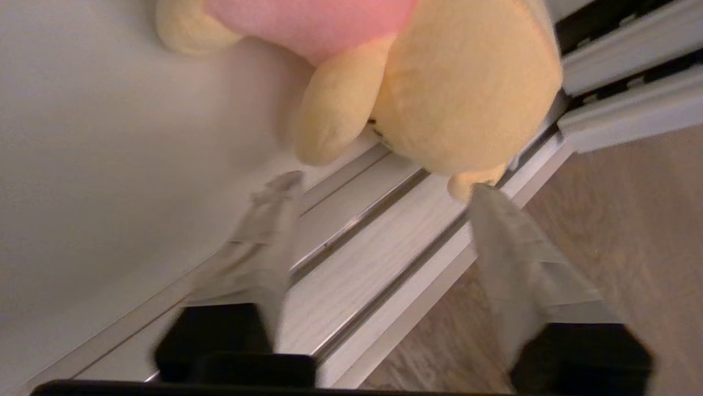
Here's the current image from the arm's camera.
farther object (the cream-yellow plush toy located at x=443, y=78 | pixel x=373, y=312): pixel x=373, y=312
point-to-point distance the cream-yellow plush toy located at x=443, y=78–the off-white shelf located at x=103, y=163 (m): 0.13
closer one (the off-white shelf located at x=103, y=163, pixel x=405, y=168): off-white shelf located at x=103, y=163
pixel x=598, y=194 z-depth (m): 0.43
Euclidean pixel x=405, y=168–pixel x=237, y=218 (m): 0.10
